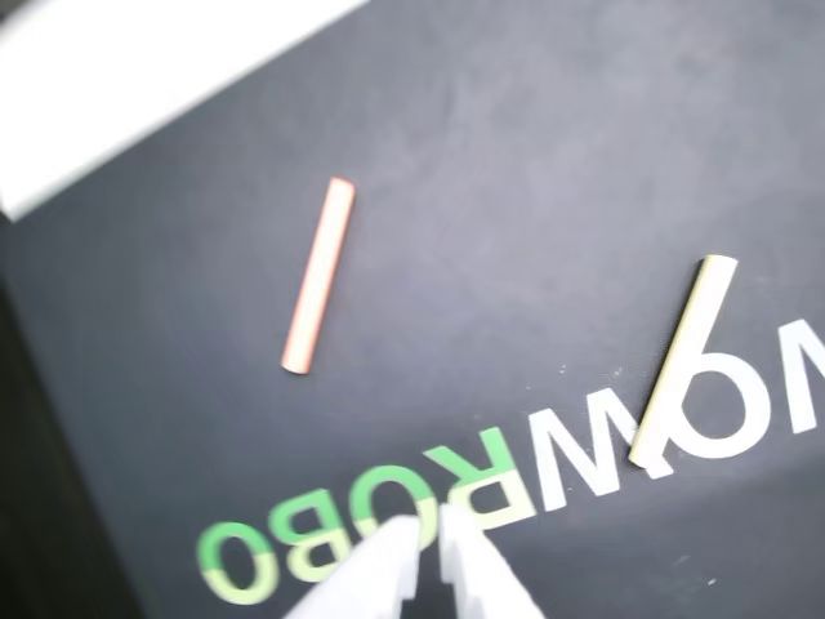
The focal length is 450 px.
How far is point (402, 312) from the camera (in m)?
0.19
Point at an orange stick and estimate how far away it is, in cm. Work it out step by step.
Position in the image: (311, 306)
Opposite edges: (293, 371), (343, 179)
Apparent span = √((343 - 293)² + (371 - 179)²) = 198 px
Physical span ≈ 8.2 cm
Depth = focal length × physical span / apparent span = 450 × 8.2 / 198 = 18.6 cm
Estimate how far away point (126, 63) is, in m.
0.20
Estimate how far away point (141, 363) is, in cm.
21.2
